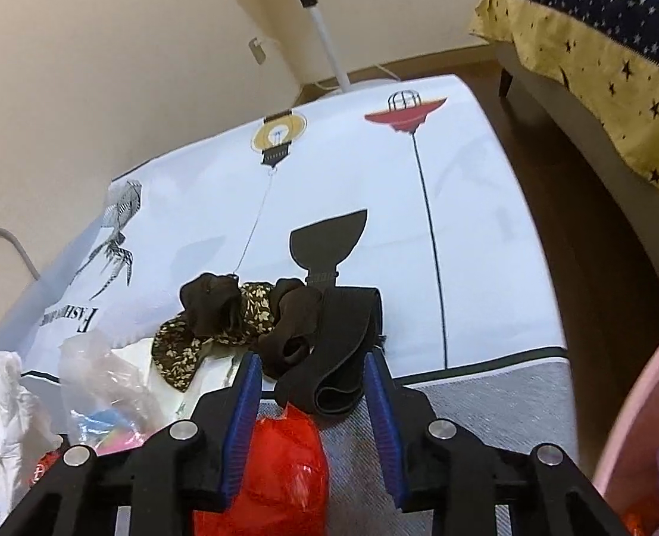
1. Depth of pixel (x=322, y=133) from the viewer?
~13.1 in
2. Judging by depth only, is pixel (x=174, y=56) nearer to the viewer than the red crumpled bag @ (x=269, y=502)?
no
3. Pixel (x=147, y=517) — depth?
~1.9 in
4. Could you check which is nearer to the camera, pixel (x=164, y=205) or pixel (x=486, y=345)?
pixel (x=486, y=345)
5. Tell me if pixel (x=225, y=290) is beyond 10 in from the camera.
no
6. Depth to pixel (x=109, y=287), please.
~12.1 in
